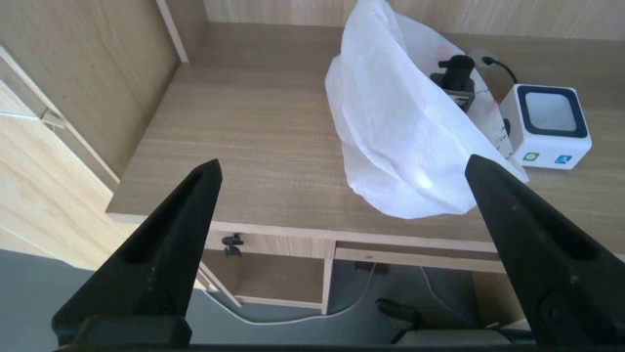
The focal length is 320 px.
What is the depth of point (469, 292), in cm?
100.1
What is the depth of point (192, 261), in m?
0.102
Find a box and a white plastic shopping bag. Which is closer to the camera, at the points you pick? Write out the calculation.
Box: at (541, 109), depth ≈ 43.5 cm
White plastic shopping bag: at (411, 137), depth ≈ 33.5 cm
Comparison: 33.5 < 43.5
Closer to the camera: white plastic shopping bag
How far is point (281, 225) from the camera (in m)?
0.396
